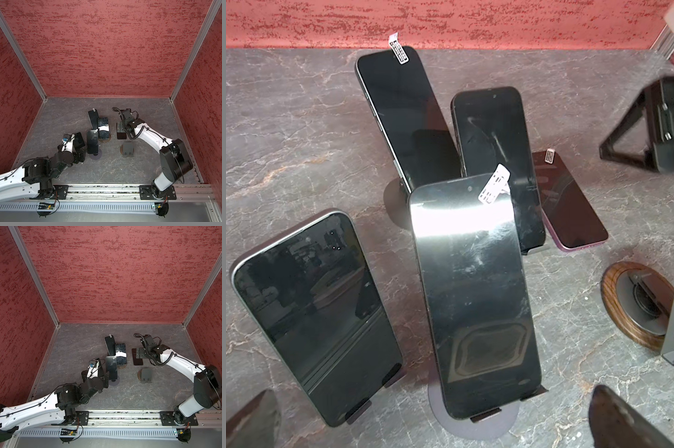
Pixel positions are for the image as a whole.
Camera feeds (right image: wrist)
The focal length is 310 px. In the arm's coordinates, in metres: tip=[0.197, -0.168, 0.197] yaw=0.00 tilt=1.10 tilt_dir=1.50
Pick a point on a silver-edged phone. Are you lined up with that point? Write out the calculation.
Silver-edged phone: at (317, 317)
Going straight down, the gripper lands at: (398, 446)
Error right in the image ≈ -0.059 m
Error up in the image ≈ 0.059 m
Image right, in the arm's axes = (cos(yaw), sin(yaw)) = (cos(0.00), sin(0.00)) = (1.000, 0.000)
Image up, in the arm's axes = (-sin(yaw), cos(yaw)) = (0.000, 1.000)
Move = error right × image right + error up × image up = -0.059 × (1.000, 0.000) + 0.059 × (0.000, 1.000) = (-0.059, 0.059) m
Goal = tip + move = (0.197, -0.168) + (-0.059, 0.059) = (0.138, -0.109) m
Distance to move = √((-0.059)² + 0.059²) = 0.083 m
Lined up (within 0.02 m)? 0.083 ≥ 0.02, so no
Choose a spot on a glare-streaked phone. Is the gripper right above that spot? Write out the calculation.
Glare-streaked phone: at (473, 297)
Going straight down, the gripper lands at: (398, 446)
Error right in the image ≈ 0.039 m
Error up in the image ≈ 0.072 m
Image right, in the arm's axes = (cos(yaw), sin(yaw)) = (cos(0.00), sin(0.00)) = (1.000, 0.000)
Image up, in the arm's axes = (-sin(yaw), cos(yaw)) = (0.000, 1.000)
Move = error right × image right + error up × image up = 0.039 × (1.000, 0.000) + 0.072 × (0.000, 1.000) = (0.039, 0.072) m
Goal = tip + move = (0.197, -0.168) + (0.039, 0.072) = (0.236, -0.096) m
Distance to move = √(0.039² + 0.072²) = 0.082 m
Lined up (within 0.02 m)? 0.082 ≥ 0.02, so no
